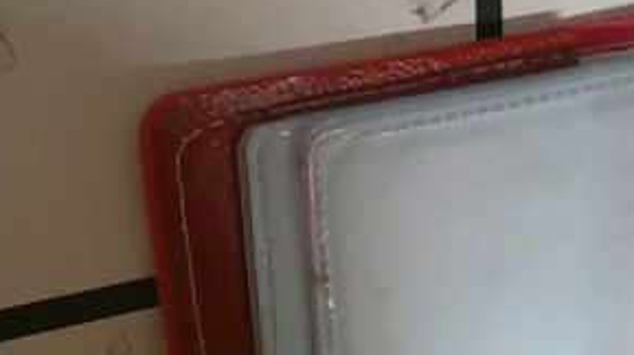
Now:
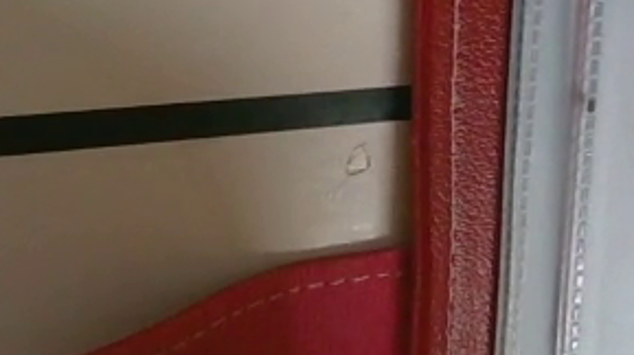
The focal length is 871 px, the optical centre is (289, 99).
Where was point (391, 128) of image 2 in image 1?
[148, 314]
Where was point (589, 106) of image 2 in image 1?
[325, 286]
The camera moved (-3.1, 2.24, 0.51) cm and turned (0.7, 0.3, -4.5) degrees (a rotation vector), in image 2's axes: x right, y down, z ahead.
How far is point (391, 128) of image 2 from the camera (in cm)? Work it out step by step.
In image 1: (148, 314)
Lens distortion: small
With the camera's turn undone = (148, 314) rotated by (-0.7, -0.3, 4.5) degrees = (126, 314)
Shift in x = 126 − 391 = -265 px
Pixels from centre = 126 − 289 = -163 px
Depth = (focal length × move right − pixels from centre × move ahead) / shift = (871 × (-3.1) − (-163) × 0.51) / (-265) = (-2700.1 − (-83.13)) / (-265) = -2616.97 / (-265) = 9.9 cm
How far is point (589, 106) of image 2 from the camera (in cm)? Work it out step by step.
In image 1: (325, 286)
Lens distortion: small
With the camera's turn undone = (325, 286) rotated by (-0.7, -0.3, 4.5) degrees = (305, 299)
Shift in x = 305 − 589 = -284 px
Pixels from centre = 305 − 289 = 16 px
Depth = (focal length × move right − pixels from centre × move ahead) / shift = (871 × (-3.1) − 16 × 0.51) / (-284) = (-2700.1 − 8.16) / (-284) = -2708.26 / (-284) = 9.5 cm
